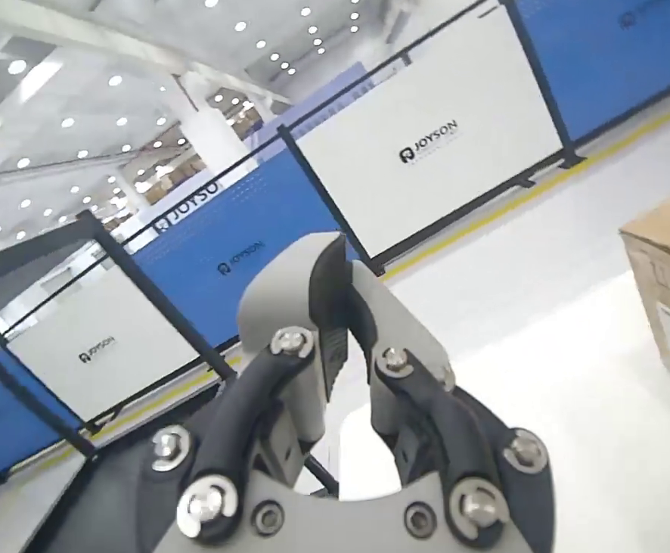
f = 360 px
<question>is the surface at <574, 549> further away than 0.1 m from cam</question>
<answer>yes</answer>
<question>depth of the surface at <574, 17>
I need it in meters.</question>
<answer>1.86 m</answer>
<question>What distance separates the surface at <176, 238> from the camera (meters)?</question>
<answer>2.44 m</answer>
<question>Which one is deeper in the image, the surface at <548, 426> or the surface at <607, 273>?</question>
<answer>the surface at <607, 273></answer>
